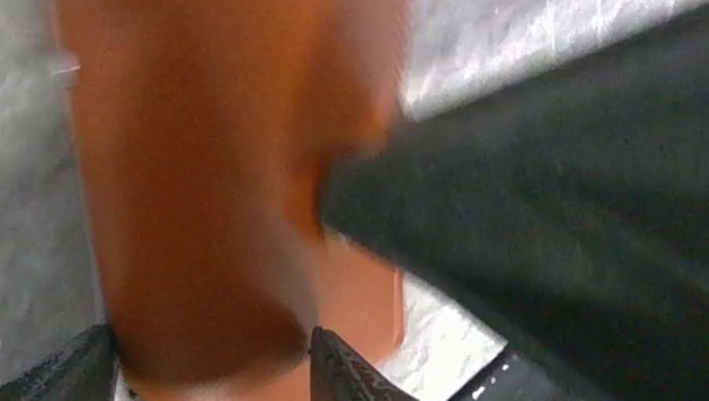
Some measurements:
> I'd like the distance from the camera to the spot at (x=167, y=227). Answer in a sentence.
The camera is separated from the spot at (x=167, y=227) by 0.123 metres.
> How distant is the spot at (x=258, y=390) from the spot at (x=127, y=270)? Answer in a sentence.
The distance of the spot at (x=127, y=270) from the spot at (x=258, y=390) is about 0.041 metres.
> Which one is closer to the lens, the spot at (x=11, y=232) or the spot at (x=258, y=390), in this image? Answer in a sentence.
Comparing the spot at (x=11, y=232) with the spot at (x=258, y=390), the nearer to the camera is the spot at (x=11, y=232).
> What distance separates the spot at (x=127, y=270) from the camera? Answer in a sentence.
In camera coordinates, the spot at (x=127, y=270) has a depth of 0.127 metres.
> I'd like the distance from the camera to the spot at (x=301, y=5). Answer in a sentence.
The spot at (x=301, y=5) appears at a camera distance of 0.124 metres.
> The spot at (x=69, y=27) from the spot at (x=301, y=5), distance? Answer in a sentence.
Going straight from the spot at (x=69, y=27) to the spot at (x=301, y=5) covers 0.041 metres.
